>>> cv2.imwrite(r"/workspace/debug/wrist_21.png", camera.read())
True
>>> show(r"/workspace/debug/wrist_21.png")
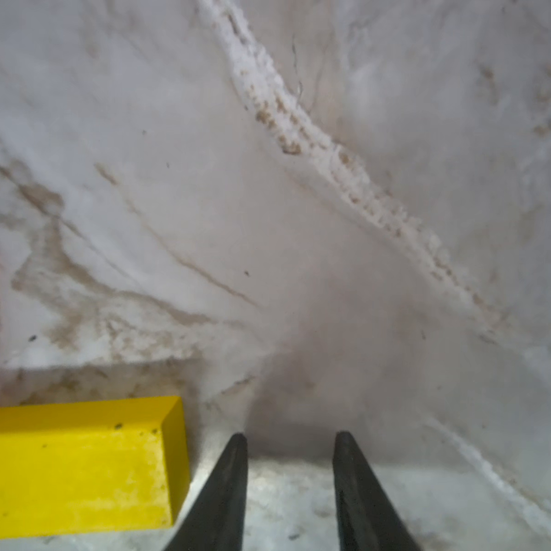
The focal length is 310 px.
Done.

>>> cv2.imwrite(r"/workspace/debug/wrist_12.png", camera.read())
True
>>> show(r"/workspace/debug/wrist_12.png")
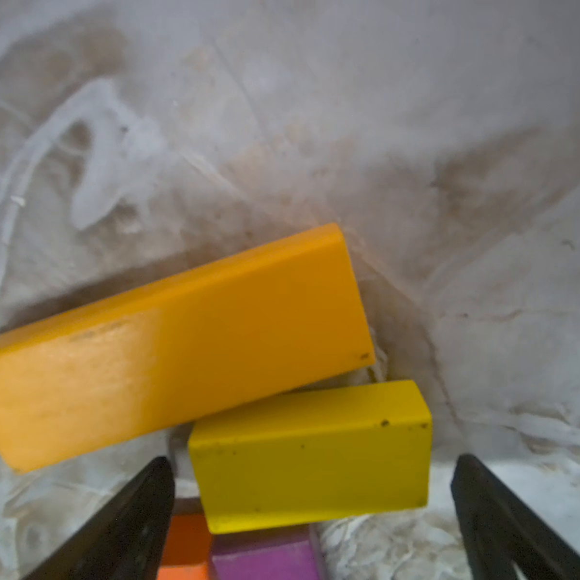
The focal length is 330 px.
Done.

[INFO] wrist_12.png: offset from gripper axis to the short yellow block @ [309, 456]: left: 0.2 cm / up: 1.4 cm
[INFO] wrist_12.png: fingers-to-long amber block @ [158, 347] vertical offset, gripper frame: up: 4.6 cm
